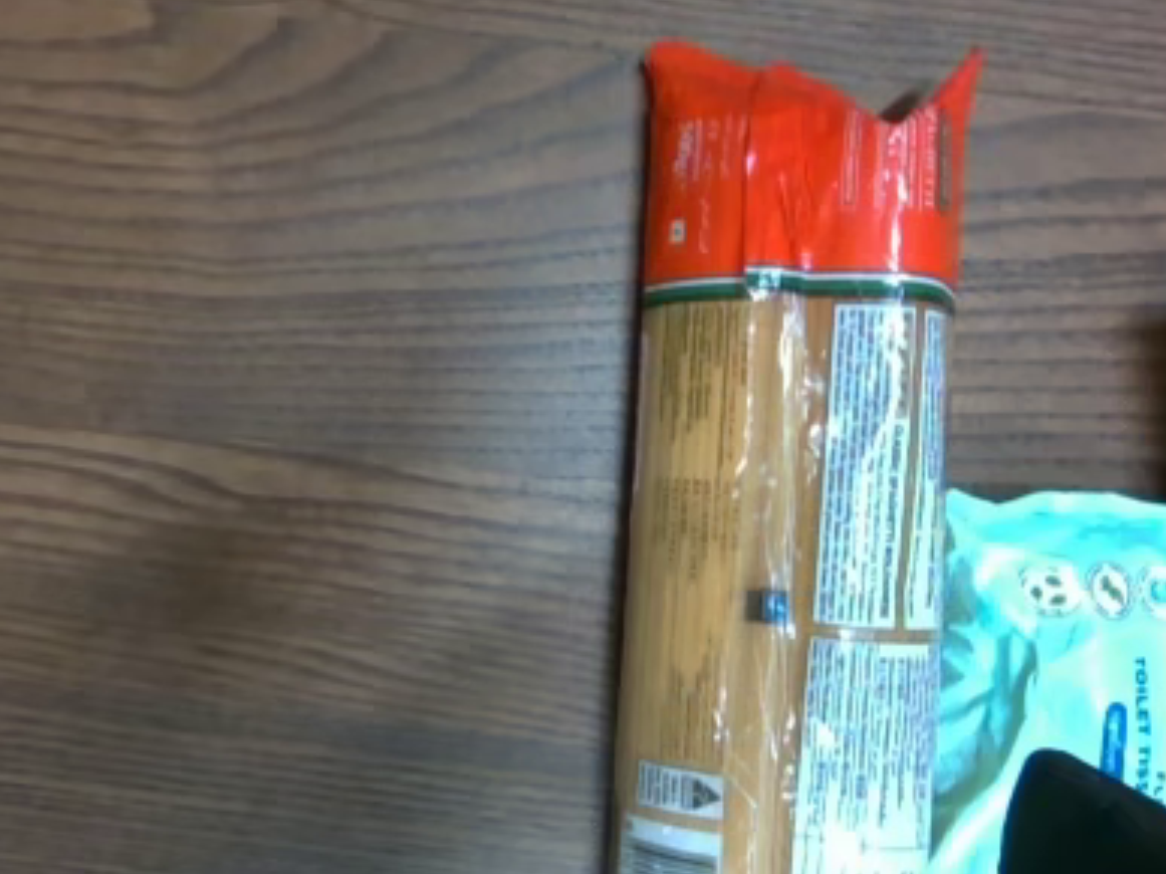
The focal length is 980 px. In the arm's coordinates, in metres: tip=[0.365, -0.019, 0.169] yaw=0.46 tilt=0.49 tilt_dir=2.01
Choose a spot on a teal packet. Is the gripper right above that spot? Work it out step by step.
Teal packet: pixel (1077, 670)
Where the gripper would land: (465, 601)
Gap right in the image ~ 0.152 m
Gap up in the image ~ -0.013 m
Image right, in the arm's axes = (cos(yaw), sin(yaw)) = (cos(0.46), sin(0.46)) = (0.896, 0.444)
Image up, in the arm's axes = (-sin(yaw), cos(yaw)) = (-0.444, 0.896)
Move = gap right * image right + gap up * image up = 0.152 * (0.896, 0.444) + (-0.013) * (-0.444, 0.896) = (0.142, 0.056) m
Target = tip + move = (0.365, -0.019) + (0.142, 0.056) = (0.507, 0.037) m
Length of the move = sqrt(0.142**2 + 0.056**2) = 0.153 m
Lined up (within 0.02 m)? 0.153 >= 0.02, so no
